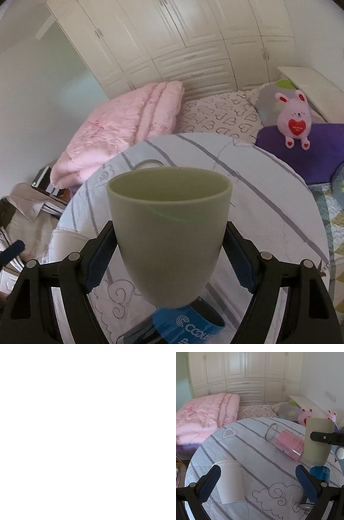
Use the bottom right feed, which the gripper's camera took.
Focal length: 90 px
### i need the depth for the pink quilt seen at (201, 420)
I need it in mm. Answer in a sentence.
The distance between the lens and the pink quilt seen at (201, 420) is 701 mm.

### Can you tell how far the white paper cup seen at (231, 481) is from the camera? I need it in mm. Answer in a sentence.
In camera coordinates, the white paper cup seen at (231, 481) has a depth of 161 mm.

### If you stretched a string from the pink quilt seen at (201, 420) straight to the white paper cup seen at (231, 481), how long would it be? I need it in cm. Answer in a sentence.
The Euclidean distance from the pink quilt seen at (201, 420) to the white paper cup seen at (231, 481) measures 76.2 cm.

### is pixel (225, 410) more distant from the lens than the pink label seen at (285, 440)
yes

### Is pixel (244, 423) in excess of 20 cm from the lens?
yes

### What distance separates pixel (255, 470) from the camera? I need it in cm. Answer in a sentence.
Looking through the camera, pixel (255, 470) is about 23.7 cm away.

